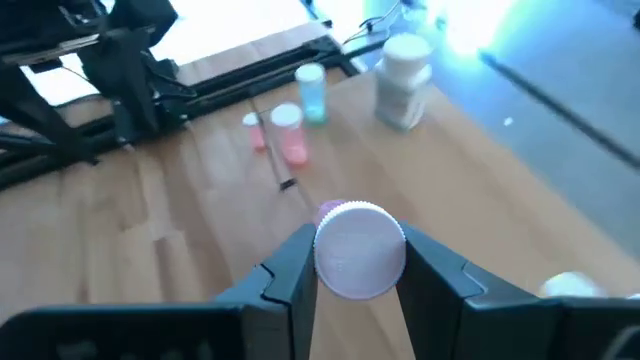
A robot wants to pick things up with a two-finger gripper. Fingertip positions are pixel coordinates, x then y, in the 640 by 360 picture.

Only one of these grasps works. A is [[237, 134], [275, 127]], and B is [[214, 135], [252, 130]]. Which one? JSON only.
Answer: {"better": "A", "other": "finger_hits_object"}

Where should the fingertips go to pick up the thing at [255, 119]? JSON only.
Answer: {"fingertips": [[241, 131], [270, 133]]}

